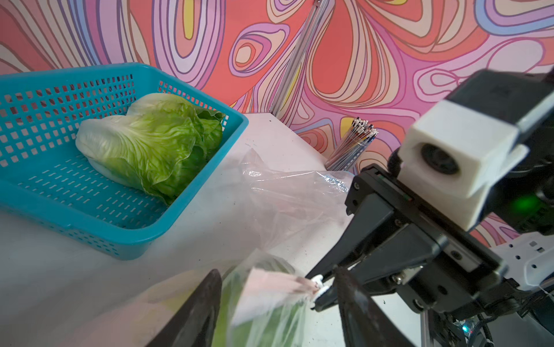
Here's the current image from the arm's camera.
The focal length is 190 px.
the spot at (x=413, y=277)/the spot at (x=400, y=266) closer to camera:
spot at (x=400, y=266)
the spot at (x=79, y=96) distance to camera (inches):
12.2
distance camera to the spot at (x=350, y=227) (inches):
5.7
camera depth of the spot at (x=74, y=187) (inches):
11.0
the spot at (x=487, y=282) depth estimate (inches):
4.6
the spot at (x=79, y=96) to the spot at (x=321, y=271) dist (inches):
16.8
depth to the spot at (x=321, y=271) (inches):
5.4
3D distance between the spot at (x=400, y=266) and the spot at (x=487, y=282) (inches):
1.9
